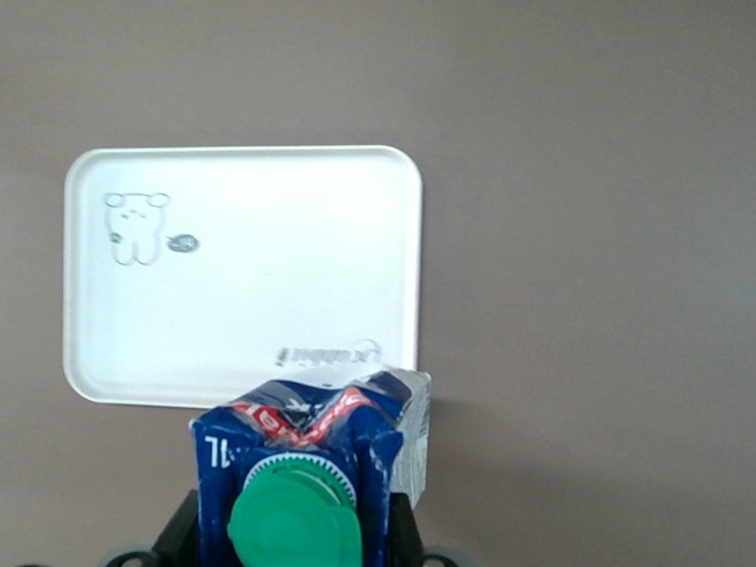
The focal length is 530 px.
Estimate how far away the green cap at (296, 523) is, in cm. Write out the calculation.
Actual span ≈ 3.0 cm
Edges: (229, 534), (355, 515)
Span in the image = √((355 - 229)² + (534 - 515)²) = 127 px
Distance = focal length × actual span / span in the image = 530 × 3.0 / 127 = 12.5 cm
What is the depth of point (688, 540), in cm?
41.8
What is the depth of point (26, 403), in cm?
49.4
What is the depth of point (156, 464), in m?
0.478
